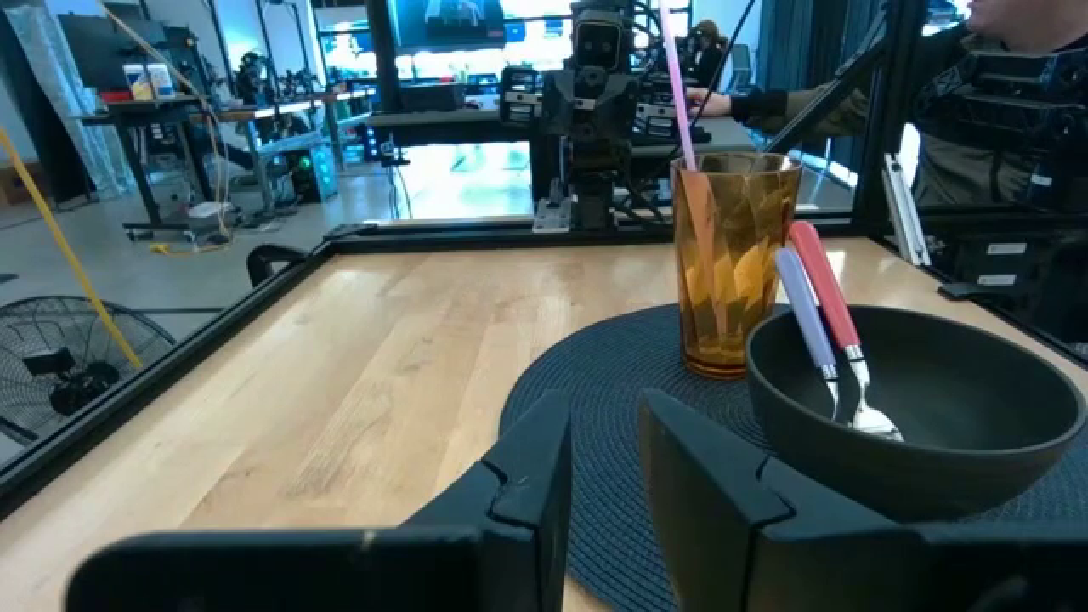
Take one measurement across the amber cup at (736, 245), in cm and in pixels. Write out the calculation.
Real size ≈ 17.4 cm
Edges: (736, 153), (736, 378)
Size in pixels = 378 − 153 = 225 px
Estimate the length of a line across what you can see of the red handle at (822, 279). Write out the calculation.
Real size ≈ 9.1 cm
Edges: (797, 221), (850, 344)
Size in pixels = √((850 − 797)² + (344 − 221)²) = 134 px
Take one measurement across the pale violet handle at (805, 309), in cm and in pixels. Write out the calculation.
Real size ≈ 8.3 cm
Edges: (782, 248), (827, 366)
Size in pixels = √((827 − 782)² + (366 − 248)²) = 126 px
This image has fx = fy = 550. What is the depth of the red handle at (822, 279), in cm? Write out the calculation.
Depth = focal length × real size ÷ size in pixels = 550 × 9.1 ÷ 134 = 37.4 cm
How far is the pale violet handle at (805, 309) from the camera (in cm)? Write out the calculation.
Depth = focal length × real size ÷ size in pixels = 550 × 8.3 ÷ 126 = 36.2 cm
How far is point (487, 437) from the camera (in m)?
0.381
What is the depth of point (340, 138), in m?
5.382
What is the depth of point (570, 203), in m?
0.827
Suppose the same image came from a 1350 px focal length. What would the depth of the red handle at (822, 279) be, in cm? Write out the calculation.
Depth = focal length × real size ÷ size in pixels = 1350 × 9.1 ÷ 134 = 91.7 cm
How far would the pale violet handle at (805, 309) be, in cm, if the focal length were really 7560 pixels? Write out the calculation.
Depth = focal length × real size ÷ size in pixels = 7560 × 8.3 ÷ 126 = 498.0 cm
